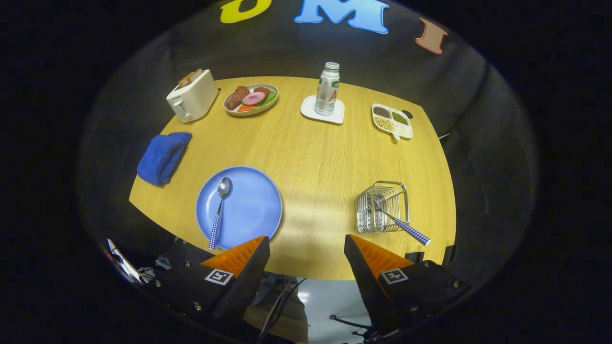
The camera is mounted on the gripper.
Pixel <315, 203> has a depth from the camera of 34.1 centimetres.
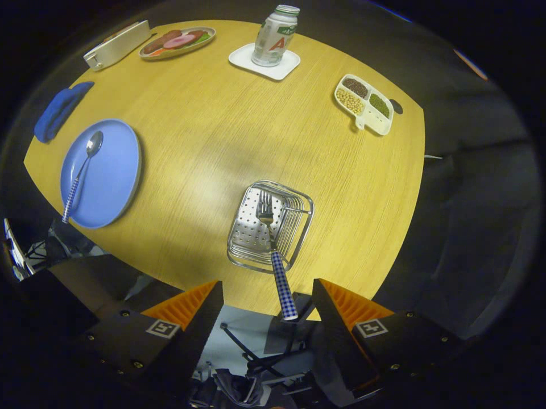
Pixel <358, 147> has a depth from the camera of 33.1 centimetres.
